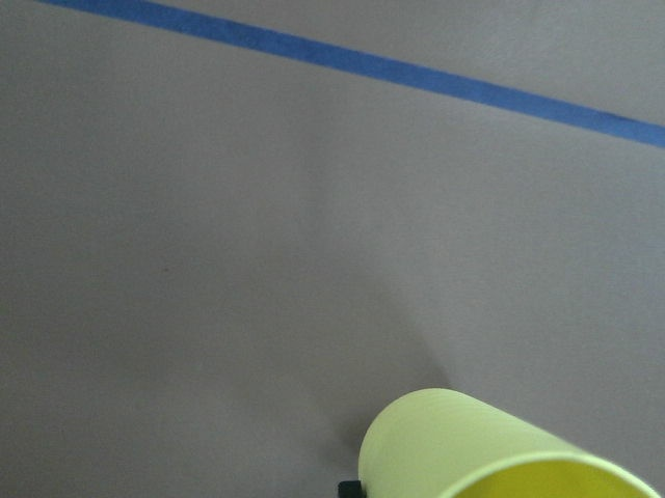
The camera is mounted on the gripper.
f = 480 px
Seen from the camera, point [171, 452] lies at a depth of 0.19 m.
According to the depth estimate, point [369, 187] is 0.20 m from the camera.
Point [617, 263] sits 0.22 m from the camera.
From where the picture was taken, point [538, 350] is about 0.21 m away.
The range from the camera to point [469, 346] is 0.21 m.
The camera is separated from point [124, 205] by 0.19 m.
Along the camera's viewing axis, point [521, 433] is 0.16 m out.
